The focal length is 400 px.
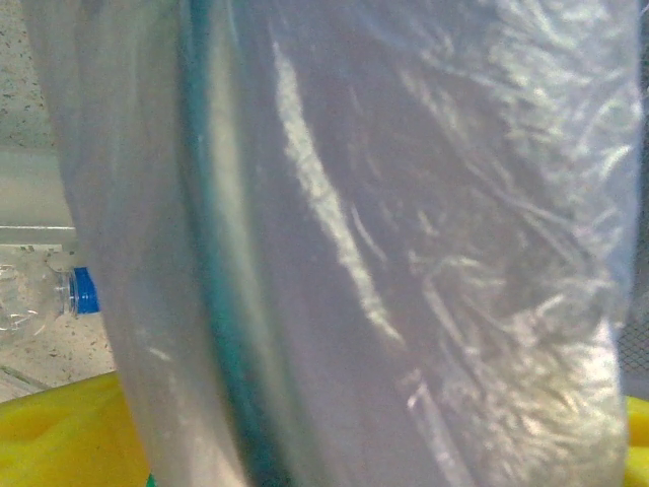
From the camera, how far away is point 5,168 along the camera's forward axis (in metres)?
0.220

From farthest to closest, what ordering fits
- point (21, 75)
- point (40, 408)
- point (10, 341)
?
point (21, 75) > point (10, 341) > point (40, 408)

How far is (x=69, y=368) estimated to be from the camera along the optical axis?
258 mm

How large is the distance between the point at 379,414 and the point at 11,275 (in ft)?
0.938

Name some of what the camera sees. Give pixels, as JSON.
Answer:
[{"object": "bagged bin wall", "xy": [406, 254]}]

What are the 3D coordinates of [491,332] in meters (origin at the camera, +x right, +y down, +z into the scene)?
(0.021, 0.011, 0.049)

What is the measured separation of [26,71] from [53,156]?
9.7cm

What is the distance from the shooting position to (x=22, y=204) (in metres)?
0.216

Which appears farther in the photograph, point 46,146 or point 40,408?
point 46,146

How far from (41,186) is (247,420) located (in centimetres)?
23.8

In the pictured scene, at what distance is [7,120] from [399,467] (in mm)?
332

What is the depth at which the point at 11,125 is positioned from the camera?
265 millimetres

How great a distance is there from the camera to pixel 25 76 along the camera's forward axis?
0.904 feet

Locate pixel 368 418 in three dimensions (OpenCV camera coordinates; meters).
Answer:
(0.005, 0.020, 0.045)

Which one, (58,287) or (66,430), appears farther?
(58,287)

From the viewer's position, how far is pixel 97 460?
0.068m

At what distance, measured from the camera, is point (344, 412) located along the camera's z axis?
46 mm

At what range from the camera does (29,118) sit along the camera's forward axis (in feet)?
0.891
